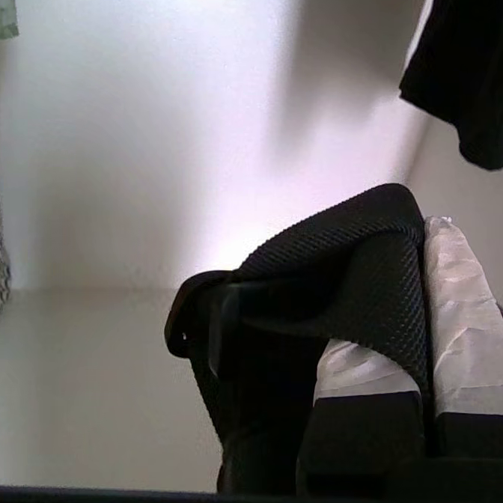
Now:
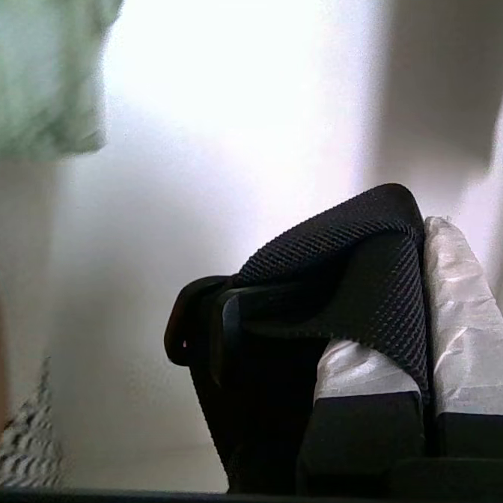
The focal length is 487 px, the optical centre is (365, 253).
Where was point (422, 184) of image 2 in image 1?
[335, 95]
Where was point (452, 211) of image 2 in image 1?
[361, 122]
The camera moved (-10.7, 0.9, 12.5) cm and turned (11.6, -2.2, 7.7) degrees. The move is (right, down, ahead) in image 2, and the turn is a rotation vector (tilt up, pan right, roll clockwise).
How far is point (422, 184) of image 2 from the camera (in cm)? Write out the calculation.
Match in image 1: (335, 95)
Lens distortion: small
With the camera's turn undone = (335, 95) rotated by (-11.6, 2.2, -7.7) degrees = (341, 202)
Parallax in x = 341 - 422 = -81 px
Pixels from centre = 341 - 365 = -24 px
Depth = (focal length × move right - pixels from centre × move ahead) / parallax = (487 × (-10.7) - (-24) × 12.5) / (-81) = (-5210.9 - (-300)) / (-81) = -4910.9 / (-81) = 60.6 cm
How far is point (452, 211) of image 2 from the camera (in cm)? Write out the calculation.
Match in image 1: (361, 122)
Lens distortion: small
With the camera's turn undone = (361, 122) rotated by (-11.6, 2.2, -7.7) degrees = (369, 224)
Parallax in x = 369 - 452 = -83 px
Pixels from centre = 369 - 365 = 4 px
Depth = (focal length × move right - pixels from centre × move ahead) / parallax = (487 × (-10.7) - 4 × 12.5) / (-83) = (-5210.9 - 50) / (-83) = -5260.9 / (-83) = 63.4 cm
